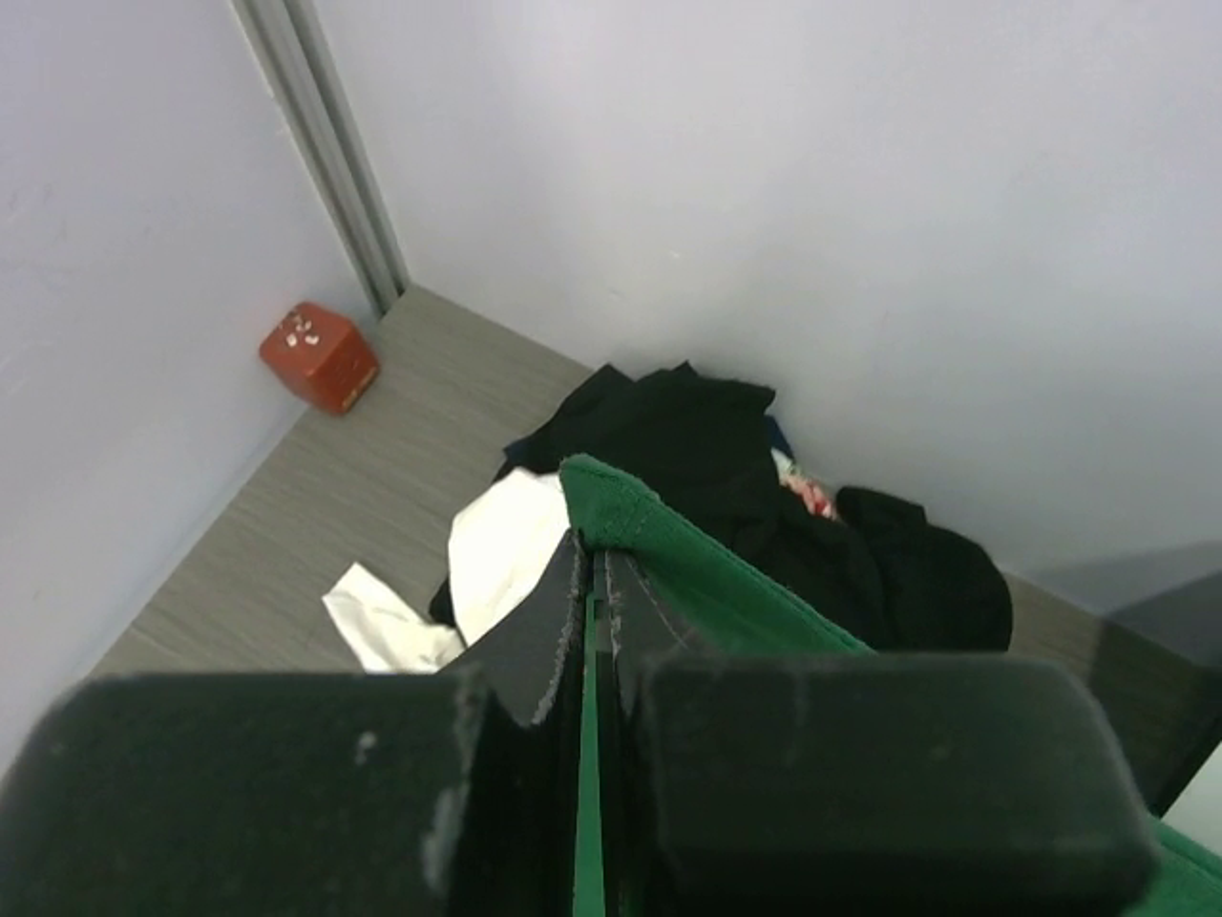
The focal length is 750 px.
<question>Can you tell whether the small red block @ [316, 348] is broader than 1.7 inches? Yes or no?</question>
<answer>yes</answer>
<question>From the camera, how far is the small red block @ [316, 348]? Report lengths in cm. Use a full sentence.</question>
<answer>The depth of the small red block @ [316, 348] is 54.1 centimeters.</answer>
